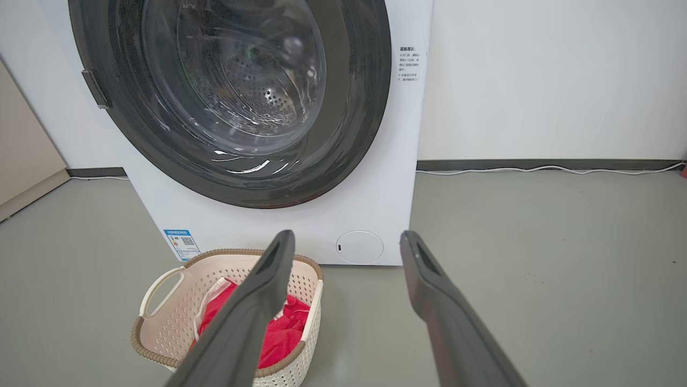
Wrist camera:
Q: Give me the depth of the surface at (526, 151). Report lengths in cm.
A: 86.1 centimetres
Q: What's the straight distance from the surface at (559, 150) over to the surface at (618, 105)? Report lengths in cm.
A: 18.4 centimetres
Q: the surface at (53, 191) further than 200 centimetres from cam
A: no
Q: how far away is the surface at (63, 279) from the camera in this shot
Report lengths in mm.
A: 711 millimetres
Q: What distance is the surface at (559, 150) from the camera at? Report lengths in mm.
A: 840 millimetres
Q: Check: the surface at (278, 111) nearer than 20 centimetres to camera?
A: no
